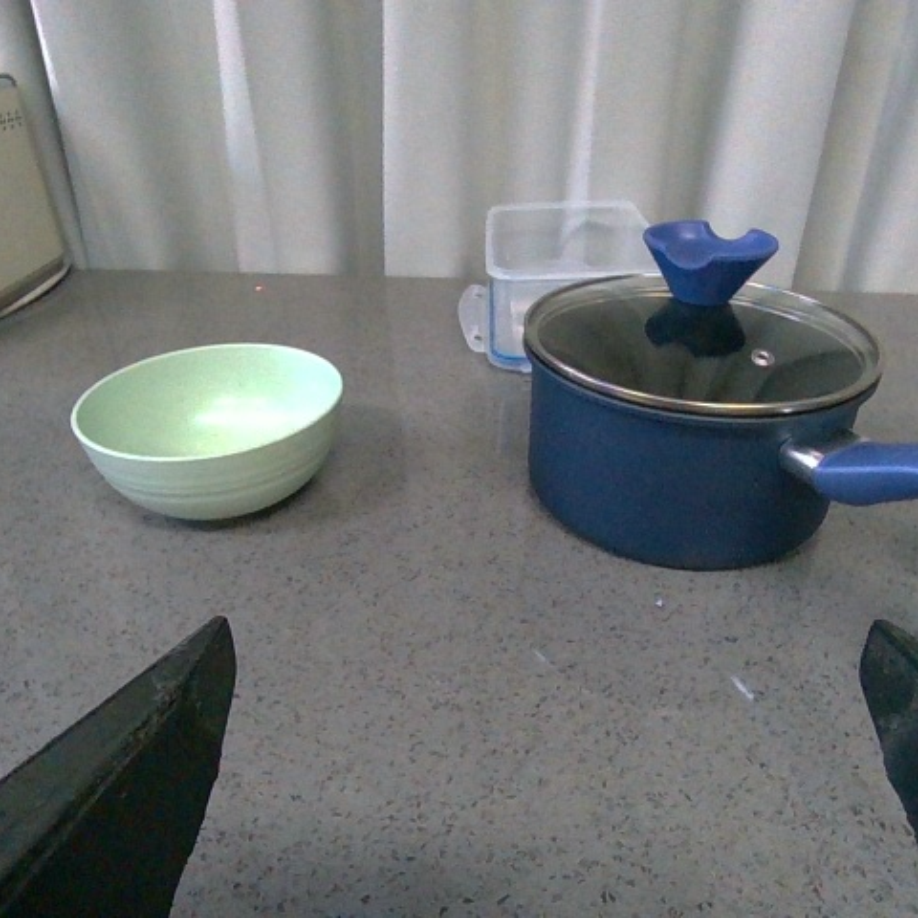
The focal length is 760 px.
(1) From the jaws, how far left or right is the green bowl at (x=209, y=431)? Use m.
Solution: Should be 0.158 metres left.
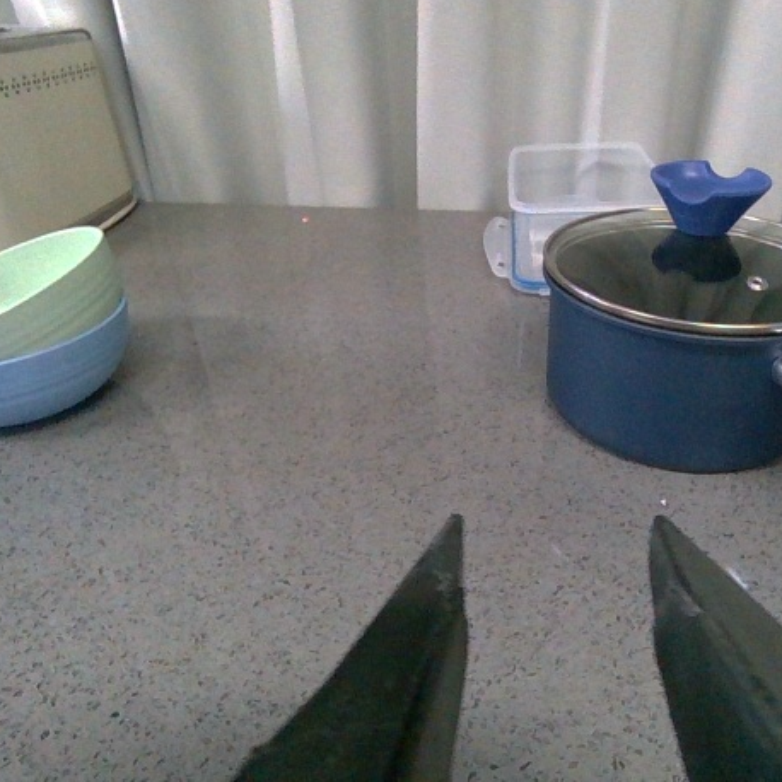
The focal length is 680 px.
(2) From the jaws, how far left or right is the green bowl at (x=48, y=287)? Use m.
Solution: Should be 0.229 metres left.
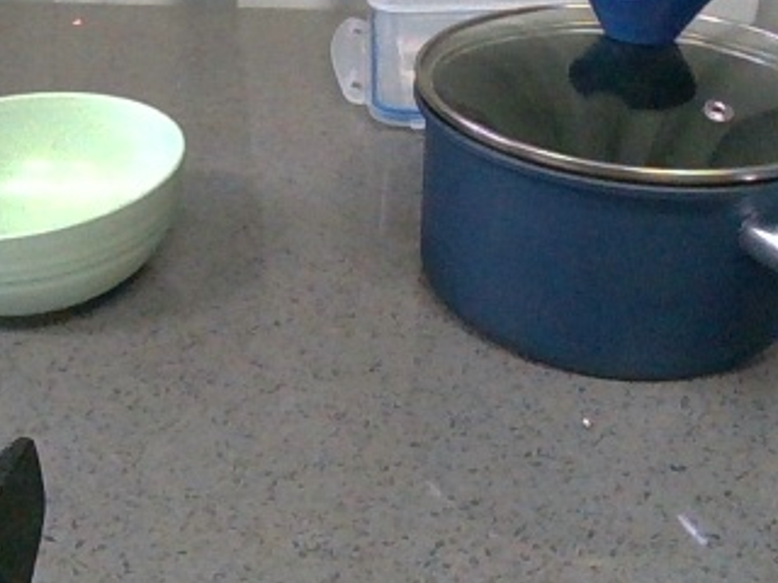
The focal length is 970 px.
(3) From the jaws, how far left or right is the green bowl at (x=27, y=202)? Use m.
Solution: Should be 0.152 metres left.
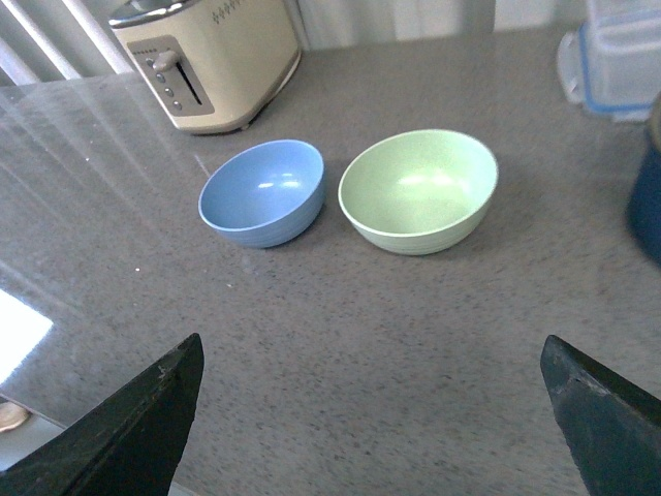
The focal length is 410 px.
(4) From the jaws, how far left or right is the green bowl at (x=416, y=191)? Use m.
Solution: Should be 0.073 metres right.
